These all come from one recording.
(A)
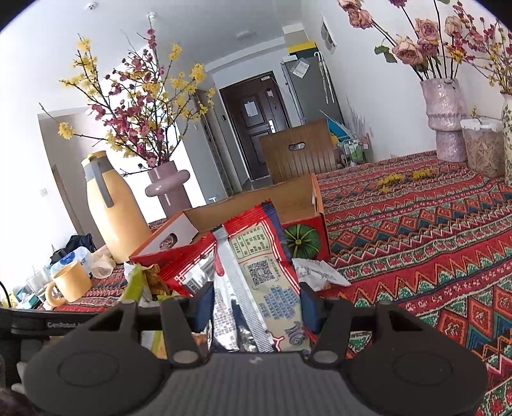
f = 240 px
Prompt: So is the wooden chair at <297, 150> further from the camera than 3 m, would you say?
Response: no

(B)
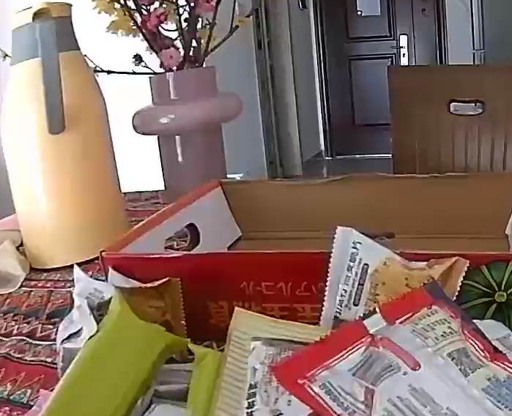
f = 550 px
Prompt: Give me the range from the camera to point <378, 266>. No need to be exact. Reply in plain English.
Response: Along the camera's viewing axis, point <378, 266> is 0.3 m out.

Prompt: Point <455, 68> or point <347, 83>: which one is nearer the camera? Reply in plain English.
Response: Between point <455, 68> and point <347, 83>, the one closer to the camera is point <455, 68>.

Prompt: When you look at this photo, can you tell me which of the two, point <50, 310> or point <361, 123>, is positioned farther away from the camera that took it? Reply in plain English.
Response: Checking point <50, 310> against point <361, 123>, the farther from the camera turns out to be point <361, 123>.

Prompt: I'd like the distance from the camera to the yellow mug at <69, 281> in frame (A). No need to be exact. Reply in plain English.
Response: Along the camera's viewing axis, the yellow mug at <69, 281> in frame (A) is 0.4 m out.

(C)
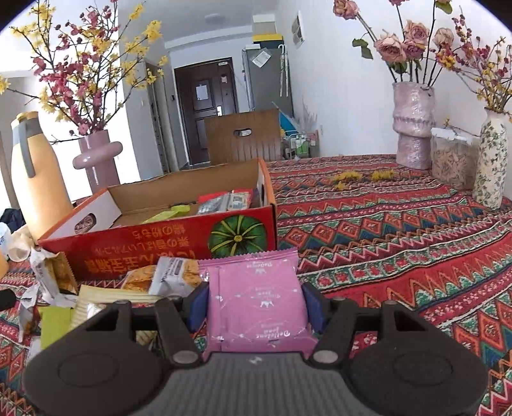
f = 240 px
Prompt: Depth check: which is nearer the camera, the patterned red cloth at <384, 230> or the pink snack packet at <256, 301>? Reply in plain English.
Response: Between the patterned red cloth at <384, 230> and the pink snack packet at <256, 301>, the one more in the foreground is the pink snack packet.

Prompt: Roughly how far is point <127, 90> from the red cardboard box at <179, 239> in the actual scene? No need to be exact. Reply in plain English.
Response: Measured point to point, point <127, 90> and the red cardboard box at <179, 239> are 3.0 m apart.

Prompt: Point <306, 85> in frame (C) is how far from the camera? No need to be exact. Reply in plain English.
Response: The depth of point <306, 85> in frame (C) is 2.0 m.

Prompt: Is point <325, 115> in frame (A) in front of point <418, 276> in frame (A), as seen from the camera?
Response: no

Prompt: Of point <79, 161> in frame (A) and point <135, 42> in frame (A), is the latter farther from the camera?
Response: no

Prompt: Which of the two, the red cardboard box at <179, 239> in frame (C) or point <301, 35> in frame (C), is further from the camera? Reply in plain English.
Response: Of the red cardboard box at <179, 239> in frame (C) and point <301, 35> in frame (C), the one farther from the camera is point <301, 35> in frame (C).

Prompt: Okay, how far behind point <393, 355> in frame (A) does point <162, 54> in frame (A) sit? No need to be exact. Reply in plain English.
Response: The depth of point <162, 54> in frame (A) minus the depth of point <393, 355> in frame (A) comes out to 2.4 m.

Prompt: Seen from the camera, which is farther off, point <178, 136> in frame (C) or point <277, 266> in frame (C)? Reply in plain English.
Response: Out of point <178, 136> in frame (C) and point <277, 266> in frame (C), the one further from the camera is point <178, 136> in frame (C).

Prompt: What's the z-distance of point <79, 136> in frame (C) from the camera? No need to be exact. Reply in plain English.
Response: The distance from the camera to point <79, 136> in frame (C) is 0.5 m.

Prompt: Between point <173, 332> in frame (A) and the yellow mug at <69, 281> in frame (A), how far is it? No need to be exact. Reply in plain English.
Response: The yellow mug at <69, 281> in frame (A) and point <173, 332> in frame (A) are 0.6 m apart.

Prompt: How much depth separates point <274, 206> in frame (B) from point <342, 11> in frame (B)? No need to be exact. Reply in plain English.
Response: The depth of point <342, 11> in frame (B) minus the depth of point <274, 206> in frame (B) comes out to 4.2 m.

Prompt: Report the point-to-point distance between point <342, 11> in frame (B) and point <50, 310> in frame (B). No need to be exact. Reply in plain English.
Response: Measured in 3D, the distance from point <342, 11> in frame (B) to point <50, 310> in frame (B) is 4.8 m.

